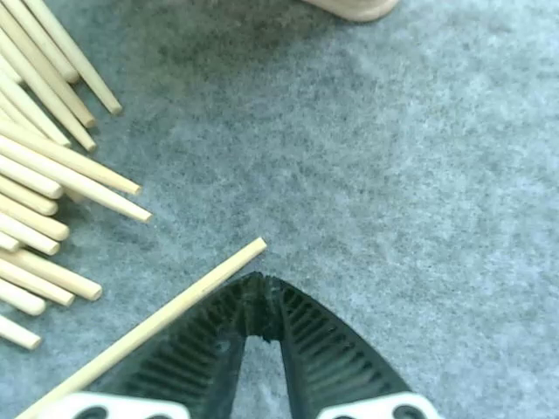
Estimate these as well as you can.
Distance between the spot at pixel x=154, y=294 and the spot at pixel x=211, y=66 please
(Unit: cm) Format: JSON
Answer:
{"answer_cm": 8.8}
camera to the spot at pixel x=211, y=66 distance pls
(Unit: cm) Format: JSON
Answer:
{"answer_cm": 15.2}
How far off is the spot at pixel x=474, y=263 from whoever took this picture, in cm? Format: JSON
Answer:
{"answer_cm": 14.3}
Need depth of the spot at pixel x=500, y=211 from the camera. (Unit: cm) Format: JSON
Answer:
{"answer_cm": 14.7}
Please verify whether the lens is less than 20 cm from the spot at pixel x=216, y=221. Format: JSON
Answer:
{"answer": true}
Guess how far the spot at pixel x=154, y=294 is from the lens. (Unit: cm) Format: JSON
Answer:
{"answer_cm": 13.7}
